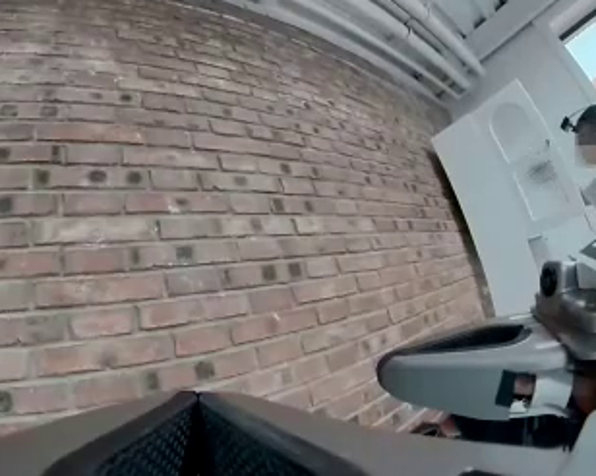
the surface at (x=289, y=101) range from camera (centimeters): 101
depth at the surface at (x=341, y=190) (centimeters): 99
farther one between the surface at (x=8, y=360) and the surface at (x=391, y=403): surface at (x=391, y=403)
the surface at (x=300, y=380) range from camera (centimeters): 64
real distance the surface at (x=341, y=190) to the surface at (x=395, y=126) (centimeters): 79
depth of the surface at (x=395, y=126) (centimeters): 154
depth to the surface at (x=101, y=68) (centimeters): 58
